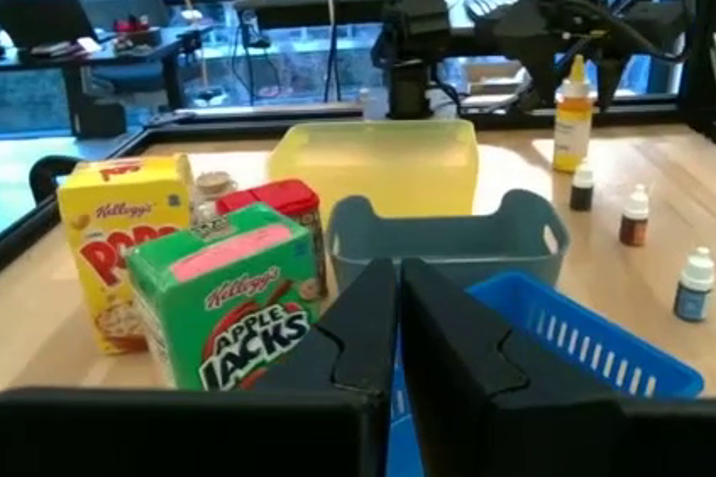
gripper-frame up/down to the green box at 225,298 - Down 6.8 cm
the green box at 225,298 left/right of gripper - Left
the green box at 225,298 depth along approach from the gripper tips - 10.5 cm
